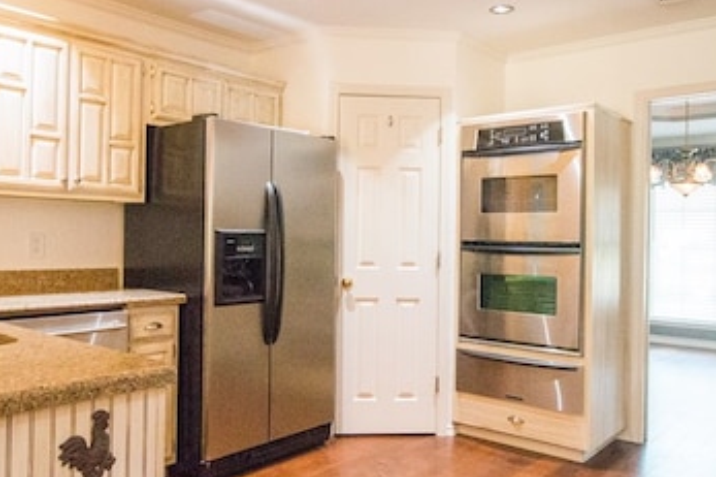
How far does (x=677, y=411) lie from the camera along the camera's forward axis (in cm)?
471

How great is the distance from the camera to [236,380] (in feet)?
10.6

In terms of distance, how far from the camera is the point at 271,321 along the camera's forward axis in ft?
11.1

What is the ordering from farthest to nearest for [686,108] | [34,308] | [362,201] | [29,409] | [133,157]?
[686,108], [362,201], [133,157], [34,308], [29,409]

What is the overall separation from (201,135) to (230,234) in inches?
19.7

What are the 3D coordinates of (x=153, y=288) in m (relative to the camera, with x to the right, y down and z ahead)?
(-1.07, 0.26, 3.39)

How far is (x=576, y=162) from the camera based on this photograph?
11.5 feet

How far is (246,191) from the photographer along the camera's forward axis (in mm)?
3270

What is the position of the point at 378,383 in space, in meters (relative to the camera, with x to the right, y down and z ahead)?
(0.12, 0.86, 3.90)

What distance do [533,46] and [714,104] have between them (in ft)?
9.28

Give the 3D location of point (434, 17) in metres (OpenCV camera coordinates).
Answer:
(0.43, -1.26, 3.72)

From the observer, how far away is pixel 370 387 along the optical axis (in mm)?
3901

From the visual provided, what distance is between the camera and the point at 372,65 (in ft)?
13.1

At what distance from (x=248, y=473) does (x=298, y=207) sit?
1.40 m

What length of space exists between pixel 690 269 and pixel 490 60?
16.2ft

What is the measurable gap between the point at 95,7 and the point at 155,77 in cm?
53

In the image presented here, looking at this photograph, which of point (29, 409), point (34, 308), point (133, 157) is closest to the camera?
point (29, 409)

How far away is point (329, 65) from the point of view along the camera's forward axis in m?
3.96

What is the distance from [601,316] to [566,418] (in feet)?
1.89

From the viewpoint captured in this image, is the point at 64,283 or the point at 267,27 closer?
the point at 64,283

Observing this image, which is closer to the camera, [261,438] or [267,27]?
[261,438]

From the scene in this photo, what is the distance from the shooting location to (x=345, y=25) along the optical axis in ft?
12.8

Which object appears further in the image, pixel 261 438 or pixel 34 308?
pixel 261 438
